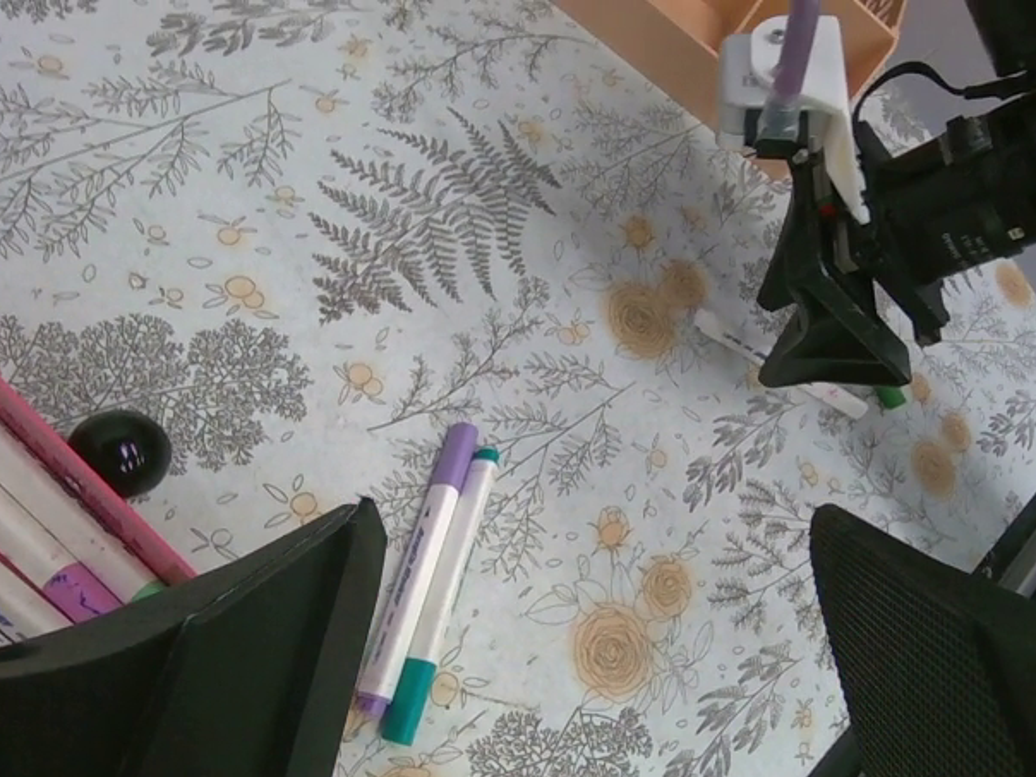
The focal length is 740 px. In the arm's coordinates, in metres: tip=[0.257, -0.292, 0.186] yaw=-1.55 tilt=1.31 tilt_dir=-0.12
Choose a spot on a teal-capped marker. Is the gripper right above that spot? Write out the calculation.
Teal-capped marker: pixel (419, 669)
Spot straight below the gripper: (399, 616)
Gap right in the picture ≈ 0.010 m
Gap up in the picture ≈ -0.019 m
Picture right, in the arm's axes = (cos(yaw), sin(yaw)) = (cos(-1.55), sin(-1.55)) = (0.021, -1.000)
Picture up, in the arm's axes = (-sin(yaw), cos(yaw)) = (1.000, 0.021)
Move = gap right × picture right + gap up × picture up = 0.010 × (0.021, -1.000) + (-0.019) × (1.000, 0.021) = (-0.019, -0.010) m
New position = tip + move = (0.257, -0.292) + (-0.019, -0.010) = (0.238, -0.302) m
Length of the move = √((-0.019)² + (-0.010)²) = 0.021 m
Lined up (within 0.02 m)? 0.021 ≥ 0.02, so no
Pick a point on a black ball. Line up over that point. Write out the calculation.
Black ball: pixel (120, 441)
Spot straight below the gripper: (399, 616)
Gap right in the picture ≈ -0.101 m
Gap up in the picture ≈ 0.045 m
Picture right, in the arm's axes = (cos(yaw), sin(yaw)) = (cos(-1.55), sin(-1.55)) = (0.021, -1.000)
Picture up, in the arm's axes = (-sin(yaw), cos(yaw)) = (1.000, 0.021)
Move = gap right × picture right + gap up × picture up = -0.101 × (0.021, -1.000) + 0.045 × (1.000, 0.021) = (0.043, 0.102) m
New position = tip + move = (0.257, -0.292) + (0.043, 0.102) = (0.300, -0.190) m
Length of the move = √(0.043² + 0.102²) = 0.111 m
Lined up before the move (within 0.02 m)? 0.111 ≥ 0.02, so no
